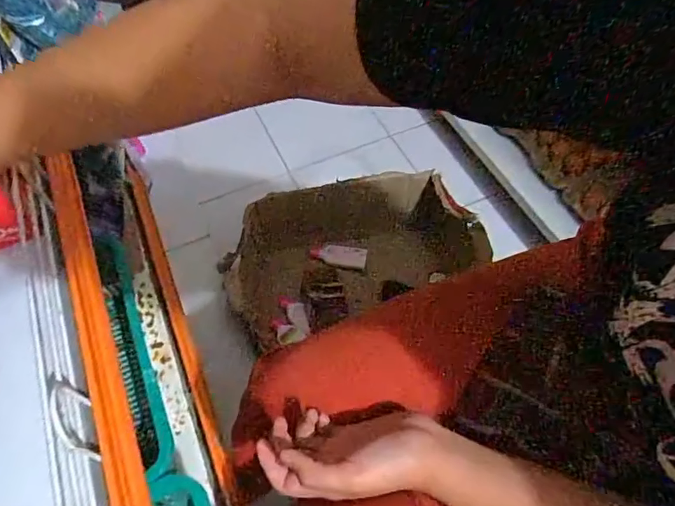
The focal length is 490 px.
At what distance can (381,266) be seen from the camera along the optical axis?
1.025 m

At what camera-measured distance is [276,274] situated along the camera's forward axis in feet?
3.270

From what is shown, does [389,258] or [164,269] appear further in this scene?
[389,258]

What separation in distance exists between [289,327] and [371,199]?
1.017ft

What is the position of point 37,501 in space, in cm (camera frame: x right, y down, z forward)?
(-20.3, 16.9, 33.3)

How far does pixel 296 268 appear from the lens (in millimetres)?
1004

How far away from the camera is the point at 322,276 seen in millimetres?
1003

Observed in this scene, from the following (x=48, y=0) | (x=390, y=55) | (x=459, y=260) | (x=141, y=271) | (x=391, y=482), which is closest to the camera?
(x=390, y=55)

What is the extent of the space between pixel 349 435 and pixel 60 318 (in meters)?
0.244

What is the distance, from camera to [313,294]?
98.9 cm

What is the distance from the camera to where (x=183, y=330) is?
66.0 centimetres

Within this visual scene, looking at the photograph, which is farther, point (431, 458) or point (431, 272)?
point (431, 272)

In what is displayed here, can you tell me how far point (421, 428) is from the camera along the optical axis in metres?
0.370

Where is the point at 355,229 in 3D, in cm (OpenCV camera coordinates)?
(3.7, -4.9, 103.0)

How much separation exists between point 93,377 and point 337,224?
68.2 centimetres

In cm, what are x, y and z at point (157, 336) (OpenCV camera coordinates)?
(-23.6, 10.9, 64.3)

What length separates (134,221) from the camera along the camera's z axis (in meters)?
0.711

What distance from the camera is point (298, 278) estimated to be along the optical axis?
100.8cm

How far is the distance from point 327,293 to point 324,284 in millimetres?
19

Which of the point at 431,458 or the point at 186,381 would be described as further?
the point at 186,381

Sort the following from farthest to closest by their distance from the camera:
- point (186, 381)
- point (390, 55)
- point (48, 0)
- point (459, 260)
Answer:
point (459, 260) → point (186, 381) → point (48, 0) → point (390, 55)

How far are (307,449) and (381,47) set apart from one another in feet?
1.017

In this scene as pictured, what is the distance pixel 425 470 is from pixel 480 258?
0.698 metres
